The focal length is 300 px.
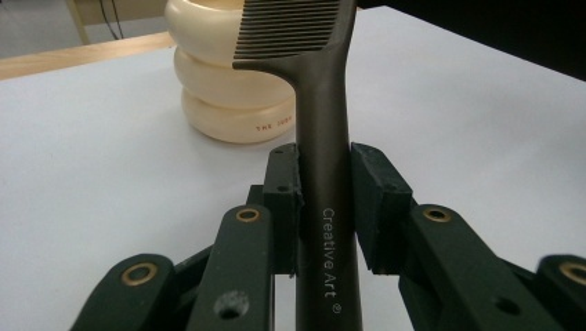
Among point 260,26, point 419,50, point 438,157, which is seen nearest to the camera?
point 260,26

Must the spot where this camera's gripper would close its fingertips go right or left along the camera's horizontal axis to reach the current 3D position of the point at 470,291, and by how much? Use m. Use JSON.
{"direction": "right", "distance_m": 0.020}

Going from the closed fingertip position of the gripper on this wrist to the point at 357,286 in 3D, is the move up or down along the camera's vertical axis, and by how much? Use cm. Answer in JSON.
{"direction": "down", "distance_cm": 2.6}

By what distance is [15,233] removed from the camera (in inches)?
6.83

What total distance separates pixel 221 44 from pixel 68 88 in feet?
0.649

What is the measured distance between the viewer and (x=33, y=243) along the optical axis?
0.558 feet

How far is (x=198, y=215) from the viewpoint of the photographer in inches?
7.57

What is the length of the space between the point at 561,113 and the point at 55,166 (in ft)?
1.546

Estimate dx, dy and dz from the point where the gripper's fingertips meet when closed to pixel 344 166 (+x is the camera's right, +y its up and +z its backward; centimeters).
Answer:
(0.6, 0.7, 2.4)

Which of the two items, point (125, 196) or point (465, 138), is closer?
point (125, 196)

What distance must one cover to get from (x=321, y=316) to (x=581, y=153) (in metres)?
0.323

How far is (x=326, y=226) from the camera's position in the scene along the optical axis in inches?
3.33

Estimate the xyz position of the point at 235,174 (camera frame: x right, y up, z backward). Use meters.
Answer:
(-0.042, -0.006, -0.220)

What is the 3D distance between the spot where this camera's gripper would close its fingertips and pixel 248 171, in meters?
0.118

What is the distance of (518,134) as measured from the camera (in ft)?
0.936

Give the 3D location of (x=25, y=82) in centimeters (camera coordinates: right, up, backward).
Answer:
(-25.7, 8.1, -28.6)

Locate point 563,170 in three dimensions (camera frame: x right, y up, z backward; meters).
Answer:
(0.228, -0.004, -0.252)

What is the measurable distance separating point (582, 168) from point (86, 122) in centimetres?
42.4

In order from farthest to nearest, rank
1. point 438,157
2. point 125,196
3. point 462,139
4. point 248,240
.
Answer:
point 462,139, point 438,157, point 125,196, point 248,240

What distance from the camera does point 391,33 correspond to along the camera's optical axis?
0.446 meters

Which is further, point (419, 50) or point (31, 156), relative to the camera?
point (419, 50)

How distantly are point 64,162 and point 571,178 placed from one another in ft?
1.300

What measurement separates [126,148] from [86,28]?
1393 millimetres

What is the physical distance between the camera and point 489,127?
0.289 metres

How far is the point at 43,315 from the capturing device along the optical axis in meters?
0.144

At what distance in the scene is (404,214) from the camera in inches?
2.91

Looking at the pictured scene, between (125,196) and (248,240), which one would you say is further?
(125,196)
